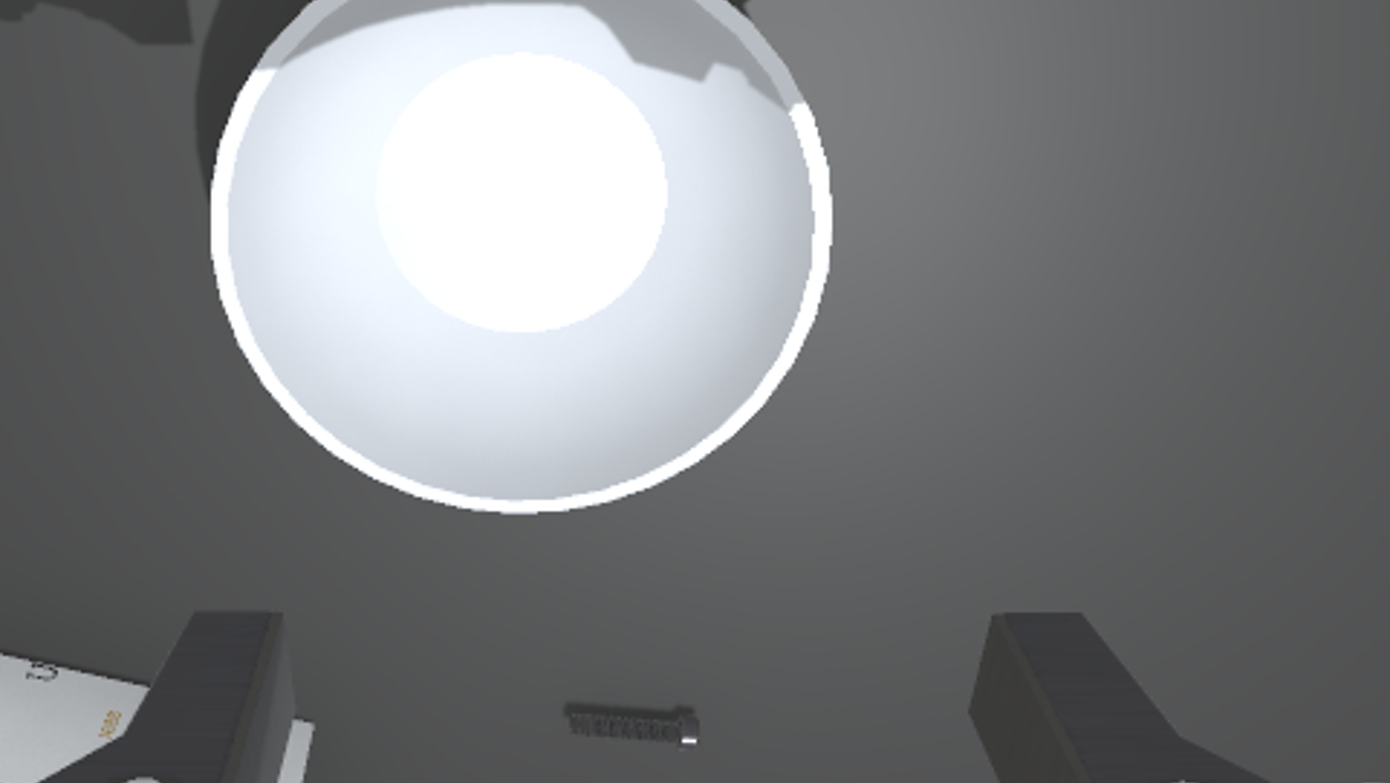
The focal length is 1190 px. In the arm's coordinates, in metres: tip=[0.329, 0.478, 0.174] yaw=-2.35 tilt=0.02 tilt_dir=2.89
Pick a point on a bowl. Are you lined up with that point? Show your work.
Bowl: pixel (521, 221)
Going straight down, the gripper lands at: (580, 203)
Gap right in the image ≈ -0.011 m
Gap up in the image ≈ -0.004 m
Image right, in the arm's axes = (cos(yaw), sin(yaw)) = (cos(-2.35), sin(-2.35)) = (-0.703, -0.711)
Image up, in the arm's axes = (-sin(yaw), cos(yaw)) = (0.711, -0.703)
Move = gap right · image right + gap up · image up = -0.011 · (-0.703, -0.711) + (-0.004) · (0.711, -0.703) = (0.005, 0.011) m
Target = tip + move = (0.329, 0.478) + (0.005, 0.011) = (0.334, 0.489) m
Length of the move = √(0.005² + 0.011²) = 0.012 m
Lined up (within 0.02 m)? 0.012 < 0.02, so yes
